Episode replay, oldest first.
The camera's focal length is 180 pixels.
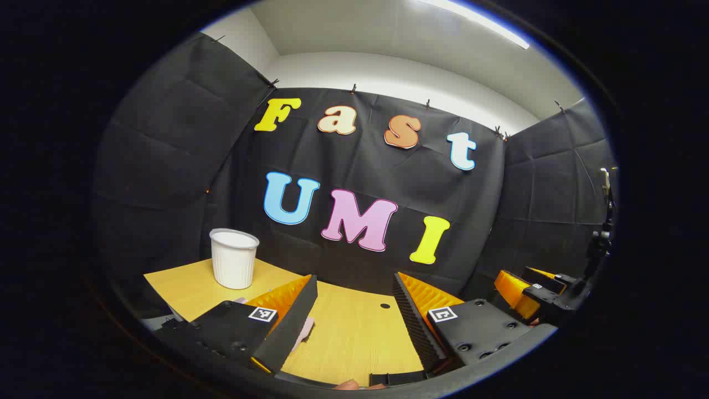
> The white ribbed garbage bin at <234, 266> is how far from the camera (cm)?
57 centimetres.
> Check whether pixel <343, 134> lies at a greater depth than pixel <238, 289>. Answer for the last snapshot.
Yep.
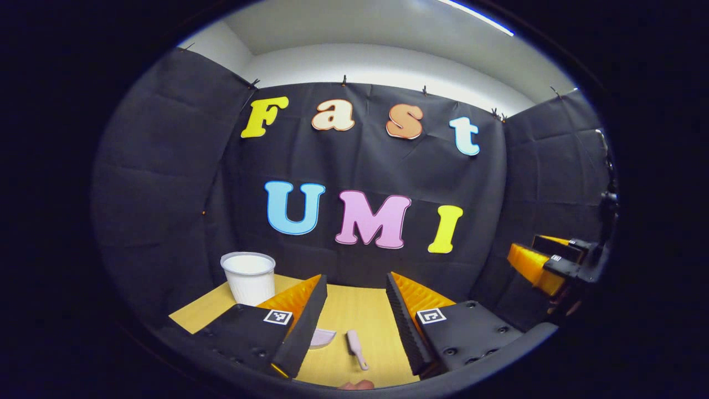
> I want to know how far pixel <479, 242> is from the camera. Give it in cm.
57 centimetres.
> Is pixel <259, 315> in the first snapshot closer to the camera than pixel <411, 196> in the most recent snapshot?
Yep.
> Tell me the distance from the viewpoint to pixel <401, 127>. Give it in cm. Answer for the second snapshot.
55 centimetres.
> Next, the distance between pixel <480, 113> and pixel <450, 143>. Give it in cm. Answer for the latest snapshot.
29 centimetres.
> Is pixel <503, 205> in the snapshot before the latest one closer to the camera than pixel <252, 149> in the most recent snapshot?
Nope.
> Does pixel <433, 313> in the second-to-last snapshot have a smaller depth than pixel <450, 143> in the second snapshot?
Yep.
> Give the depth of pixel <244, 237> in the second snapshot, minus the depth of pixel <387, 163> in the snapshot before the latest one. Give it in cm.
-34 centimetres.
